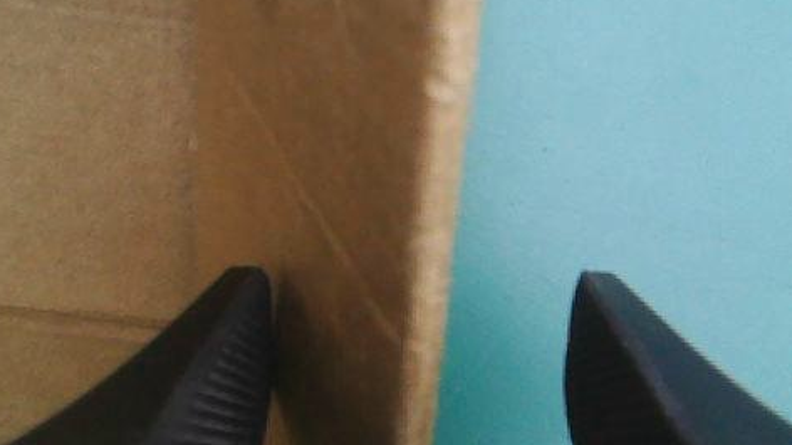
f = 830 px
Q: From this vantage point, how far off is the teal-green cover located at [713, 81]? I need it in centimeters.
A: 22.4
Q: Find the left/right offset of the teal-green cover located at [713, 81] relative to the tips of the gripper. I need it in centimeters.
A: right: 8.0
